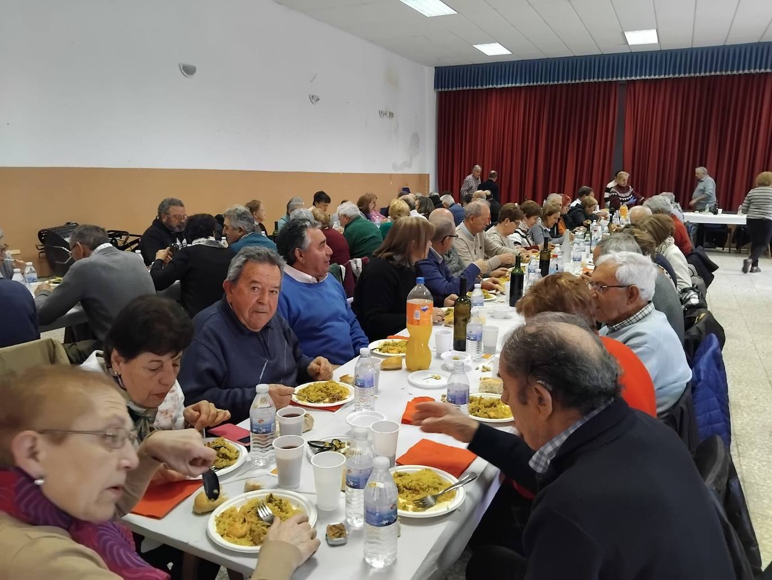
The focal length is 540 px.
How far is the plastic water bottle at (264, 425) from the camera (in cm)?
161.4
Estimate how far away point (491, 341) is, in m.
2.70
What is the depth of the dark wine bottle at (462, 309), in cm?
268.6
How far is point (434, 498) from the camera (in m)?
1.39
